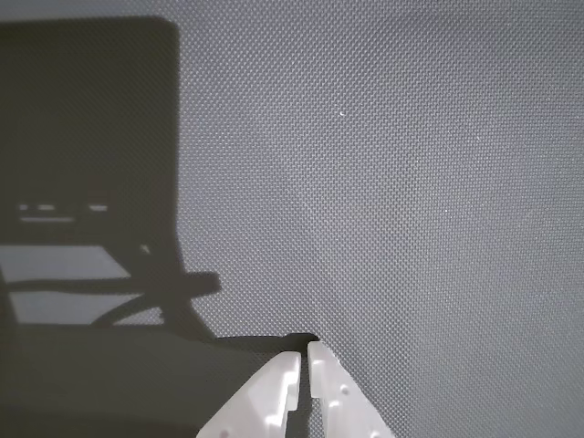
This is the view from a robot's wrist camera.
1. how far is it the spot at (77, 121) to the spot at (106, 322)
[mm]
~58 mm.
2. How far is the spot at (467, 414) from me, looking through this camera? [mm]
~101 mm.
3. What is the direct line distance between the spot at (49, 95) and the spot at (149, 109)? [mm]
~27 mm.
4. Can you tell how far the spot at (49, 95) is from the camera? [mm]
~86 mm.
5. Please give distance of the spot at (257, 339) from the spot at (467, 414). [mm]
~72 mm.
